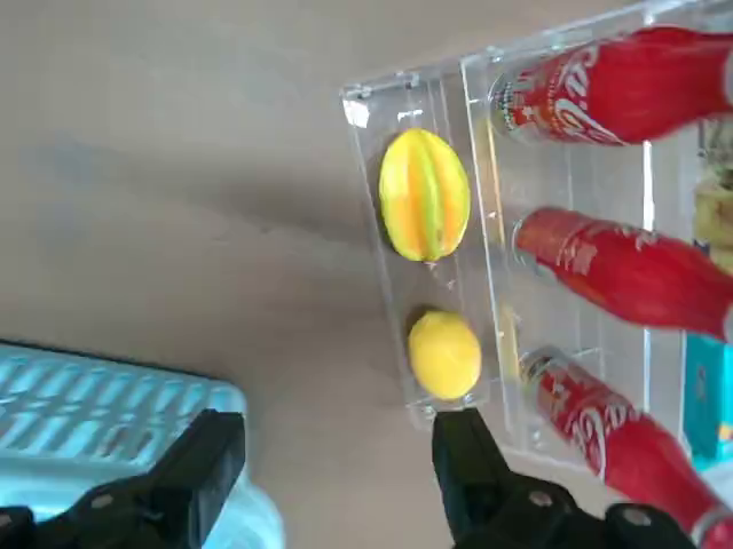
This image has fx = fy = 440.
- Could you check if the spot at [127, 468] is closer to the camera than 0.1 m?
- no
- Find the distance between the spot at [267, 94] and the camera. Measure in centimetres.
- 34.4 cm
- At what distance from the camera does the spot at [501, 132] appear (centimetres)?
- 29.7 cm
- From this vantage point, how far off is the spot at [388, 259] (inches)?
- 15.8 in
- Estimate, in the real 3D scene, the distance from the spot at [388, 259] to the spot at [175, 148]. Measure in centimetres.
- 19.7 cm
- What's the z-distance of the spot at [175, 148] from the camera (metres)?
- 0.343 m
